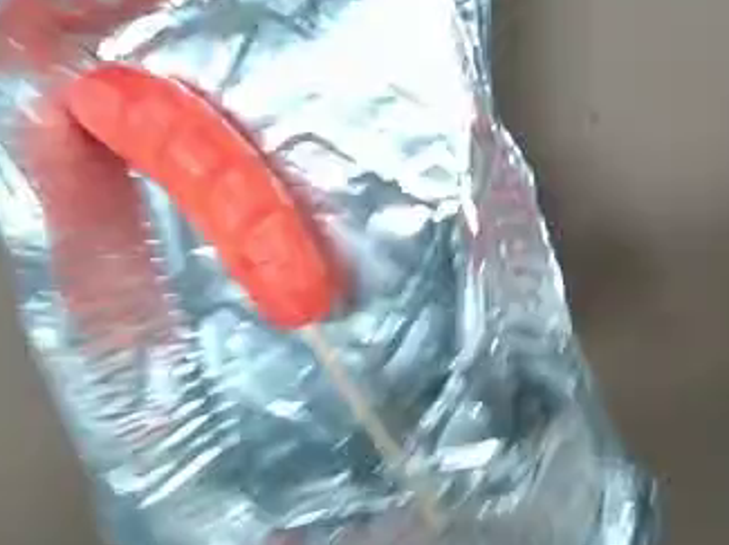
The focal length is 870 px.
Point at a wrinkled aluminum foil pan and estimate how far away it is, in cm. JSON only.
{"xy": [443, 478], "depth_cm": 27.3}
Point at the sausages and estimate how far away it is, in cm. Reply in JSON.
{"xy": [207, 187], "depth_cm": 25.7}
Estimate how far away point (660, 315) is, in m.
0.28
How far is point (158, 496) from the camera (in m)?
0.27
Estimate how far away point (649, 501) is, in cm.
24.9
